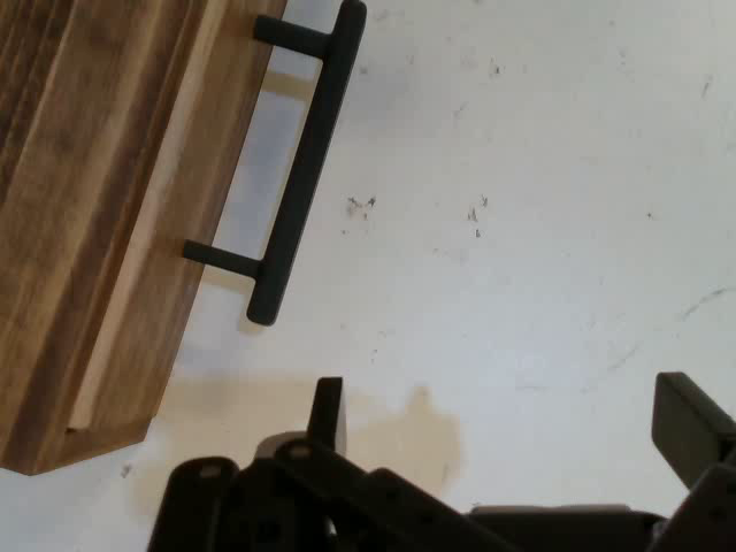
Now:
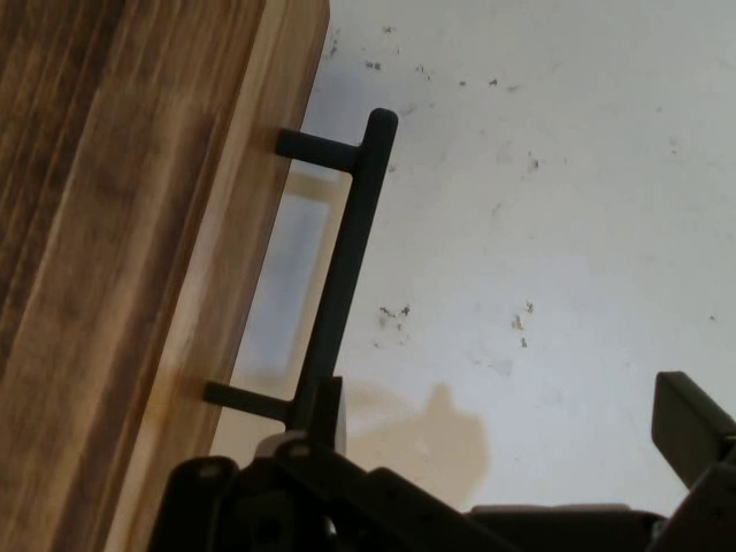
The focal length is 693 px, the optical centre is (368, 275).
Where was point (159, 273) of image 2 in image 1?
[143, 116]
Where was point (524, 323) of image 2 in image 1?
[479, 216]
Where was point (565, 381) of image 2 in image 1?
[514, 266]
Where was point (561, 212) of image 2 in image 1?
[518, 115]
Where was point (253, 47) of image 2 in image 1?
out of view
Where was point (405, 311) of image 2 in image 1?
[371, 201]
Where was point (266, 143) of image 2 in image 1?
[244, 22]
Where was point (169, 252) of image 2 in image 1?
[153, 99]
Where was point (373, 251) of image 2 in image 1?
[344, 145]
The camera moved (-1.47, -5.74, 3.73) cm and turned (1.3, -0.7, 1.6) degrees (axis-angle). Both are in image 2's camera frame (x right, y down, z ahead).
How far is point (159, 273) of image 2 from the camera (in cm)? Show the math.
Match in image 1: (143, 116)
Lens distortion: small
Without the rotation = (143, 116) rotated by (-1.3, 0.7, -1.6) degrees = (149, 139)
Shift in y = 139 - 273 = -134 px
Pixels from centre = 139 - 275 = -136 px
Depth = (focal length · move down - pixels from centre · move ahead) / shift = (693 · (-5.74) - (-136) · 3.73) / (-134) = (-3977.82 - (-507.28)) / (-134) = -3470.54 / (-134) = 25.9 cm
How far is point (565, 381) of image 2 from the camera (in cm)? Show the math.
Match in image 1: (514, 266)
Lens distortion: small
Without the rotation = (514, 266) rotated by (-1.3, 0.7, -1.6) degrees = (523, 278)
Shift in y = 278 - 381 = -103 px
Pixels from centre = 278 - 275 = 3 px
Depth = (focal length · move down - pixels from centre · move ahead) / shift = (693 · (-5.74) - 3 · 3.73) / (-103) = (-3977.82 - 11.19) / (-103) = -3989.01 / (-103) = 38.7 cm
